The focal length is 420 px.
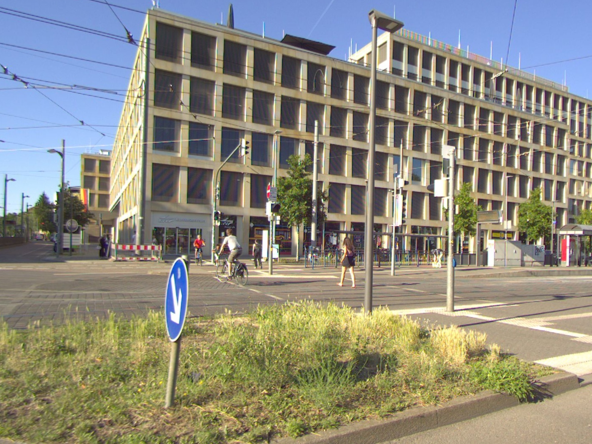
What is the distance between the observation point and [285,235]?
39966 millimetres

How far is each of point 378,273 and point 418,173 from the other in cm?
3136

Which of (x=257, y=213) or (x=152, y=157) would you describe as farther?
(x=257, y=213)

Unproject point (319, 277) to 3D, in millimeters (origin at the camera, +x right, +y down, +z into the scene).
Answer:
(998, 2188, 16973)

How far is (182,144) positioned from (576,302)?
1241 inches

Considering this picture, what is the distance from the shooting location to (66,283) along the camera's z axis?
517 inches

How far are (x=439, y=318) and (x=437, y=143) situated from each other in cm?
376

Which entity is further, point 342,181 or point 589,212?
point 589,212

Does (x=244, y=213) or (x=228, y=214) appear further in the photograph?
(x=228, y=214)

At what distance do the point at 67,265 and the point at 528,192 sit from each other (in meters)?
46.0

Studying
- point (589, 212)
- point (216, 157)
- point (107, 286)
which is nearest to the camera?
point (107, 286)

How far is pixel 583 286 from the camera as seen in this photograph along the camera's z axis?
14810 millimetres

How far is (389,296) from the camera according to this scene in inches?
447

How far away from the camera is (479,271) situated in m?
20.0

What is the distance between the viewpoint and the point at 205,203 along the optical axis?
119 feet

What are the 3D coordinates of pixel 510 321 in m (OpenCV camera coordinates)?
(3.98, 1.77, 7.42)

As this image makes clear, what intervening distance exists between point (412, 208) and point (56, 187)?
35254 millimetres

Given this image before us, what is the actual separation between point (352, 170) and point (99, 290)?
34281 mm

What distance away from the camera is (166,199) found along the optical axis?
115 feet

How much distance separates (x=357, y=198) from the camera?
143 ft

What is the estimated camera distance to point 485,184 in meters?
52.1

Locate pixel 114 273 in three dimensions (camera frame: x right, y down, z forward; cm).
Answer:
(-718, 197, 1697)

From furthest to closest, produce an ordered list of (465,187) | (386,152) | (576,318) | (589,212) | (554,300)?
(589,212), (386,152), (465,187), (554,300), (576,318)
